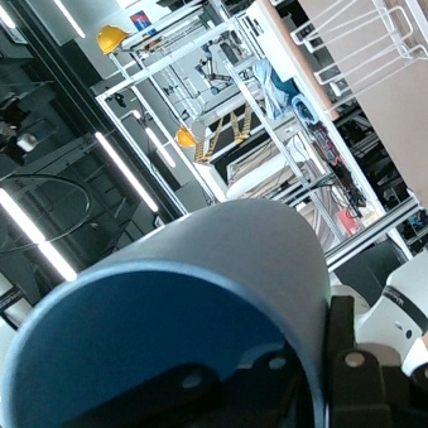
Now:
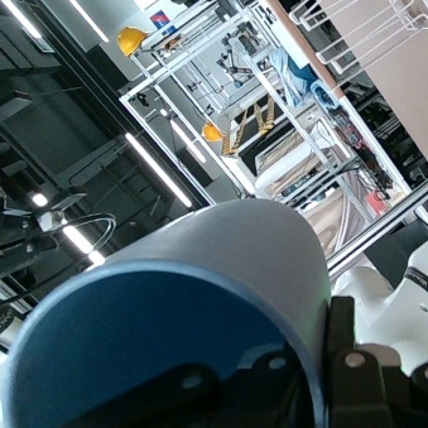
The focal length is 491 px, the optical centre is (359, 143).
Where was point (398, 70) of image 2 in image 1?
[386, 93]
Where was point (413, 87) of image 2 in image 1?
[399, 111]
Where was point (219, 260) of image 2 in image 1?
moved
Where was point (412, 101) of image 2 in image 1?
[396, 124]
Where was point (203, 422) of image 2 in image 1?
on the gripper
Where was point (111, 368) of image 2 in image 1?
moved
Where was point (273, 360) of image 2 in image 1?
on the gripper
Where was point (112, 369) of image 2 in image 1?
moved
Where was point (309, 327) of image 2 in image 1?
on the gripper
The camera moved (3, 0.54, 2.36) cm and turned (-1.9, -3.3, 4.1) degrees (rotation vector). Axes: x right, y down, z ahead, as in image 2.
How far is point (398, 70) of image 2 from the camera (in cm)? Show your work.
Same point in image 1: (386, 93)
Lens distortion: small
With the camera's turn undone = (386, 93) rotated by (1.9, 3.3, -4.1) degrees = (410, 73)
Parallax in x = 410 - 398 = 12 px
Pixels from centre = 410 - 359 = 51 px
Depth = (focal length · move right - pixels from centre · move ahead) / parallax = (491 · 3 - 51 · 2.36) / 12 = (1473 - 120.36) / 12 = 1352.64 / 12 = 112.7 cm
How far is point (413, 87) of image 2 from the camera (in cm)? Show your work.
Same point in image 1: (399, 111)
Lens distortion: small
With the camera's turn undone = (399, 111) rotated by (1.9, 3.3, -4.1) degrees = (425, 91)
Parallax in x = 425 - 413 = 12 px
Pixels from centre = 425 - 359 = 66 px
Depth = (focal length · move right - pixels from centre · move ahead) / parallax = (491 · 3 - 66 · 2.36) / 12 = (1473 - 155.76) / 12 = 1317.24 / 12 = 109.8 cm
